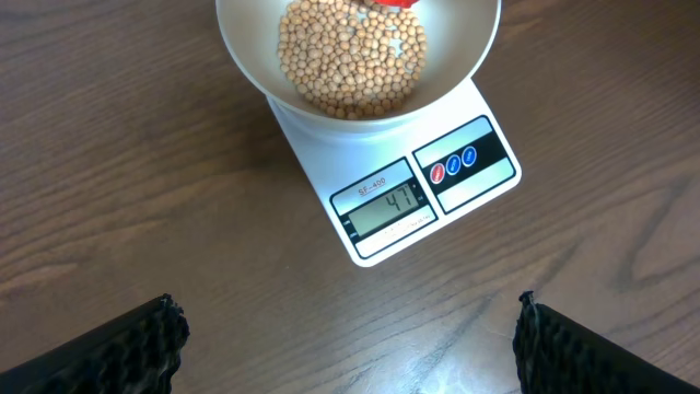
Q: how far are the fingertips from the white bowl at pixel (461, 21), in mm?
The white bowl at pixel (461, 21) is 219 millimeters away.
Operator check: the white scale at pixel (401, 180) left or right of TCP?
Right, no doubt.
Is the white scale at pixel (401, 180) still farther away than 300 millimeters along the line the tool tip is pointing? True or false?
false
I need the approach-axis distance from the fingertips to the display at pixel (397, 203). Give it in mm.
That'd be 172 millimeters.
Relative to where the hand is now, is the display at pixel (397, 203) left or right?
Confirmed: right.
